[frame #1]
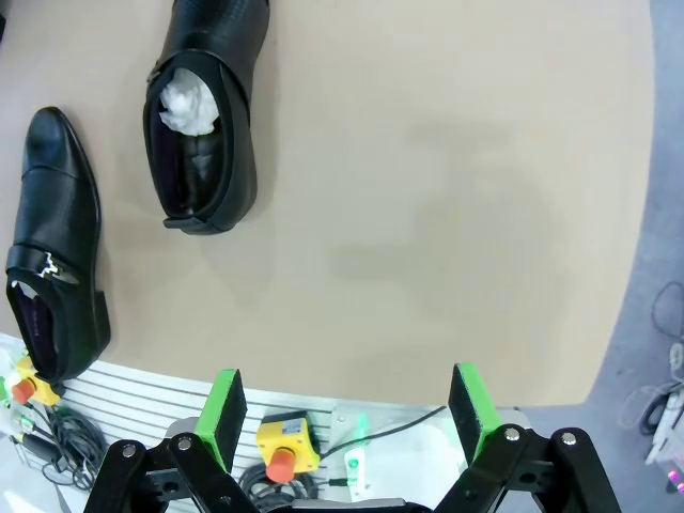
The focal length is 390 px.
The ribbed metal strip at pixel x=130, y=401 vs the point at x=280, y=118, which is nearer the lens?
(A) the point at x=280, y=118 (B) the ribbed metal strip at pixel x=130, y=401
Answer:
(A) the point at x=280, y=118
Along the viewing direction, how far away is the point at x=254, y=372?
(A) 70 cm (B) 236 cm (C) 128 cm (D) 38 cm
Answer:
(D) 38 cm
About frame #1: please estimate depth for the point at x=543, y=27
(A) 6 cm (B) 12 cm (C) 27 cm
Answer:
(C) 27 cm
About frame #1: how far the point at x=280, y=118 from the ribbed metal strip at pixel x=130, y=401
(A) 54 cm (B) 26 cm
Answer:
(A) 54 cm
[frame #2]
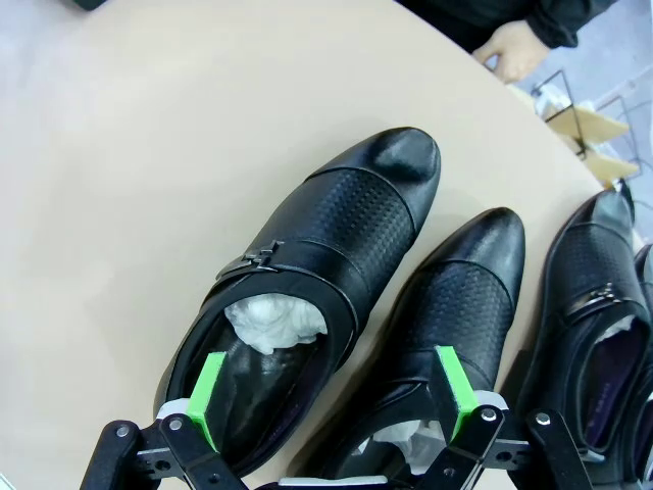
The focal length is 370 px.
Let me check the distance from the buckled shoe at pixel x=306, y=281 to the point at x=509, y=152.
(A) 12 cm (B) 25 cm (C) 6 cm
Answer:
(B) 25 cm
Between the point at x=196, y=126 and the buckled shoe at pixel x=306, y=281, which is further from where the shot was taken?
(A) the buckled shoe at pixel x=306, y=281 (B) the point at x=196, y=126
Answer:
(B) the point at x=196, y=126
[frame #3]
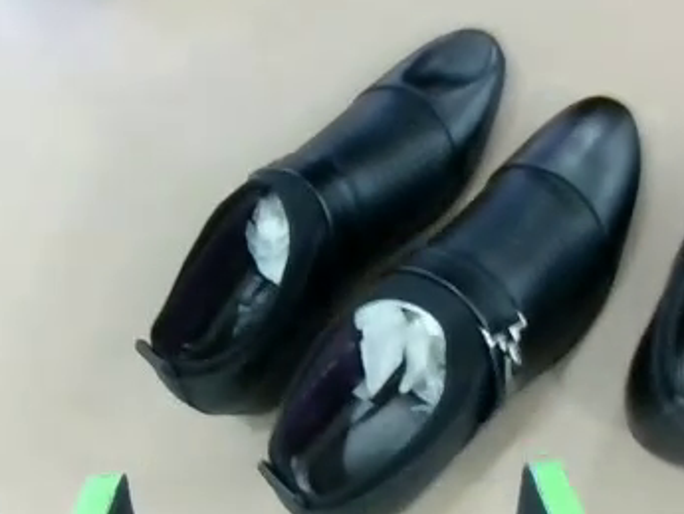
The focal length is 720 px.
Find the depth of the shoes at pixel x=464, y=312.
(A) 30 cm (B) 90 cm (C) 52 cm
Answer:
(A) 30 cm
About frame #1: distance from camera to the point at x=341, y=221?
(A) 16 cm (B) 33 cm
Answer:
(B) 33 cm
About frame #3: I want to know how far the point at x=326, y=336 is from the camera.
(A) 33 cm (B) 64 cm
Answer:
(A) 33 cm
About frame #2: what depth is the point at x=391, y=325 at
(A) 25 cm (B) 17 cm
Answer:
(A) 25 cm
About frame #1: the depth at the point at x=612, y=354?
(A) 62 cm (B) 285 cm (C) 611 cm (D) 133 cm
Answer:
(D) 133 cm
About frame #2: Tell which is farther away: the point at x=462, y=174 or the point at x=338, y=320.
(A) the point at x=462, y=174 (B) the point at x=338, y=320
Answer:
(A) the point at x=462, y=174
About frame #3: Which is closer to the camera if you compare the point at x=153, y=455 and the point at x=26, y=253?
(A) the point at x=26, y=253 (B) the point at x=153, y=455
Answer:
(B) the point at x=153, y=455
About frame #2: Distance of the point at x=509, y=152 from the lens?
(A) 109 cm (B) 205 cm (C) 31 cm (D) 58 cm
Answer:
(C) 31 cm
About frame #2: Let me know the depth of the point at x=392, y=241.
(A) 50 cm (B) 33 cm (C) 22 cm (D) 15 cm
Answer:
(C) 22 cm
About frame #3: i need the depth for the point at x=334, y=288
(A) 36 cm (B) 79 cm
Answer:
(A) 36 cm
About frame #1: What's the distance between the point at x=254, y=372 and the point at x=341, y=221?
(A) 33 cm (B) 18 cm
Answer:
(B) 18 cm
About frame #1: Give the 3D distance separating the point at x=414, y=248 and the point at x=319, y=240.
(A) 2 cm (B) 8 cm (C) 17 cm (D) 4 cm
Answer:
(B) 8 cm
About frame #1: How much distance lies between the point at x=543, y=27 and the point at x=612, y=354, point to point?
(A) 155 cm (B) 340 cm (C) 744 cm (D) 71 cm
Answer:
(A) 155 cm
